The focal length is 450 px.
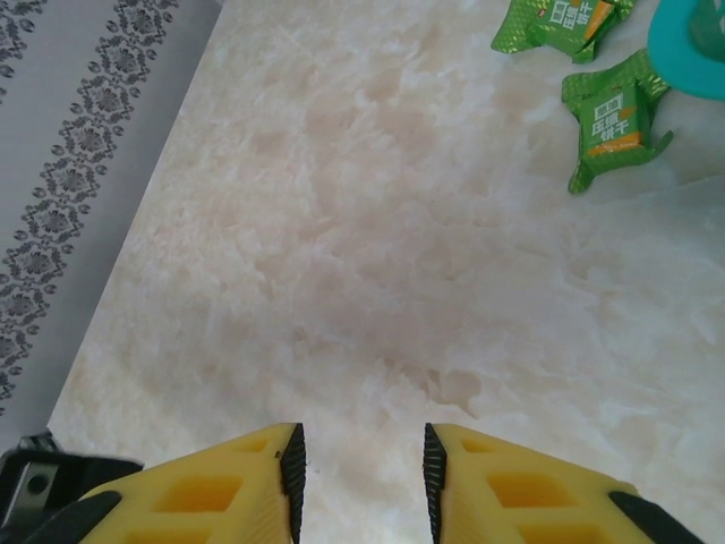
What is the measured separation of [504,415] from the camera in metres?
0.277

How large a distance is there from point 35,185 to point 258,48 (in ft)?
1.101

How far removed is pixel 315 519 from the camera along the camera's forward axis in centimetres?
33.1

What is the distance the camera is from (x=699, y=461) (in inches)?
8.64

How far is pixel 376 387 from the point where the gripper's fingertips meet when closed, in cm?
24.4

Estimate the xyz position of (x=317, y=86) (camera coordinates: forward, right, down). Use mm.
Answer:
(463, -47, -198)

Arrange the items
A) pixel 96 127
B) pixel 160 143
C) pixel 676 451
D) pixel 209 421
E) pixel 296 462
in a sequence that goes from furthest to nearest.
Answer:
pixel 160 143, pixel 96 127, pixel 209 421, pixel 676 451, pixel 296 462

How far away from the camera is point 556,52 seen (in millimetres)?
321

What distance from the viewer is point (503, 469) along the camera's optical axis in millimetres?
70

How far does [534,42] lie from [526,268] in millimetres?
171

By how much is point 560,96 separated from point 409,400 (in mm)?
238

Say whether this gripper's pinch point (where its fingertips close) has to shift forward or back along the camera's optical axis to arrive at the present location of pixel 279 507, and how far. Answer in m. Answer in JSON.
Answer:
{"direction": "back", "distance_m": 0.023}

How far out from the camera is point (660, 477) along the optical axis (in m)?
0.226

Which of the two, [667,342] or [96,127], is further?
[96,127]

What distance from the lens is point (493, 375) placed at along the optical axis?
287mm

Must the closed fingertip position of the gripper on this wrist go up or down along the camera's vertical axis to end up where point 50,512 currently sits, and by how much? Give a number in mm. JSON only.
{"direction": "down", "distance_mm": 44}

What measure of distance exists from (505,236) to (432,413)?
0.131 m

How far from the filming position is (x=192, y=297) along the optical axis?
489 mm

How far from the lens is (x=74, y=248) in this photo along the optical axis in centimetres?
61.7

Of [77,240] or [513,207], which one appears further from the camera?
[77,240]

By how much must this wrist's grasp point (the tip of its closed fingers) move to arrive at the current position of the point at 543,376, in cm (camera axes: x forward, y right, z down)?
(17.7, 10.9, 2.6)

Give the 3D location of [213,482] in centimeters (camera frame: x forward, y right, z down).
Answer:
(7.0, -2.3, 3.2)

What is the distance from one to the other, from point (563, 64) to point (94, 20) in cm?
57.9

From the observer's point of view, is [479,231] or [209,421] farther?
[209,421]

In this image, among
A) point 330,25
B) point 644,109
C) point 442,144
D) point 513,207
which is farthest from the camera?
point 330,25

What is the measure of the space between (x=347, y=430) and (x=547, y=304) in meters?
0.171

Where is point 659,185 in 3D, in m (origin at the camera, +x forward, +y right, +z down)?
(0.261, 0.176, -0.054)
